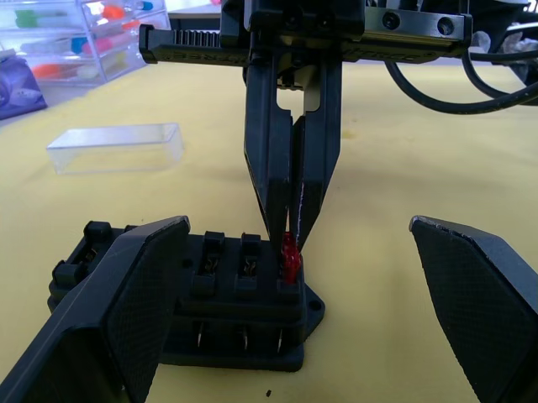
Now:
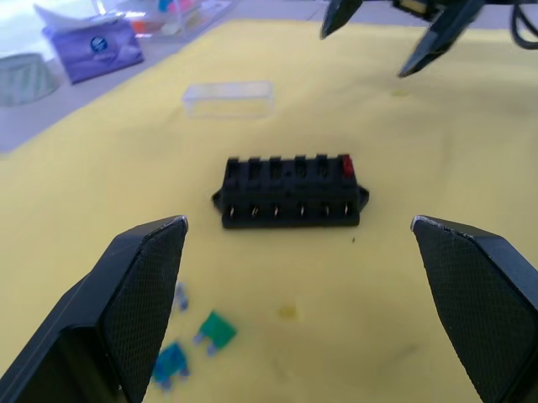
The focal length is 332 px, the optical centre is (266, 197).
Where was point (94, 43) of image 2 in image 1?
out of view
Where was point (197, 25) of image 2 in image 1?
[123, 70]
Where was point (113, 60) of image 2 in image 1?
[3, 104]
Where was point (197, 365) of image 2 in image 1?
out of view
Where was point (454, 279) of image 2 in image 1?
on the gripper
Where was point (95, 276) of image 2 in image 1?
on the gripper
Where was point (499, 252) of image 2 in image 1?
on the gripper
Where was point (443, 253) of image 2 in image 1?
on the gripper
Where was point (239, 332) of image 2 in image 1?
out of view
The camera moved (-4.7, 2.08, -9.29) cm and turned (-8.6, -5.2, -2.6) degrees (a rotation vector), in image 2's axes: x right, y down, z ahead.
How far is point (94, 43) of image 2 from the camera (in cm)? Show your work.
Match in image 1: out of view, so can't triangulate
Estimated depth: about 48.9 cm
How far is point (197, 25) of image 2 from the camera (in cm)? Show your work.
Match in image 1: (123, 70)
Lens distortion: small
Corrected for the turn = (123, 70) rotated by (8.6, 5.2, 2.6) degrees = (156, 9)
Parallax in x = 156 - 197 = -41 px
Pixels from centre = 156 - 266 = -110 px
Depth = (focal length * move right - pixels from centre * move ahead) / parallax = (332 * (-4.7) - (-110) * (-9.29)) / (-41) = (-1560.4 - 1021.9) / (-41) = -2582.3 / (-41) = 63.0 cm
